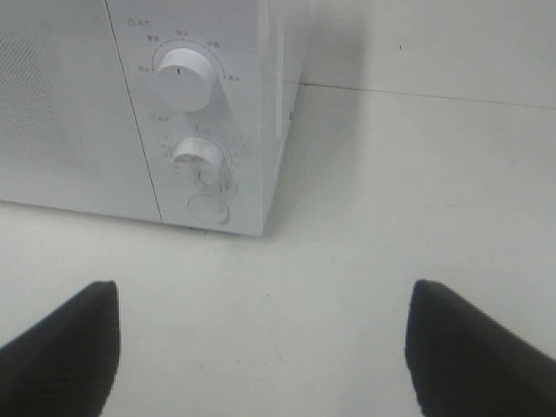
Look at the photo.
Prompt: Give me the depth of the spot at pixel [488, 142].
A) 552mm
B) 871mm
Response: A

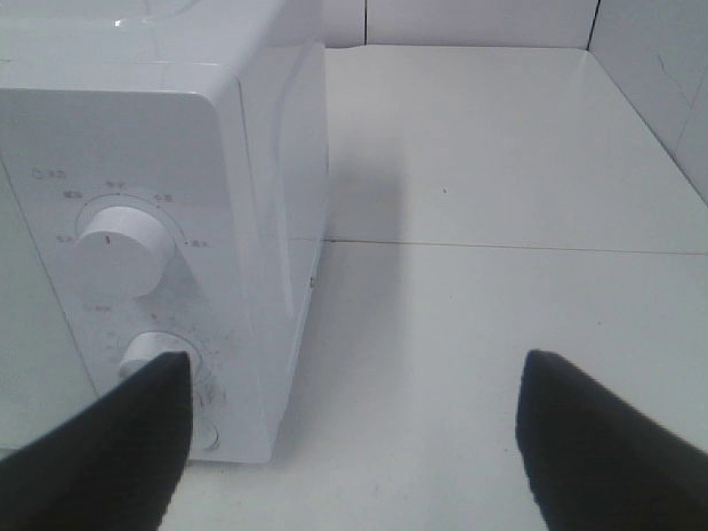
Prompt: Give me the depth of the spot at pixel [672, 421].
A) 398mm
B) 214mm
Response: A

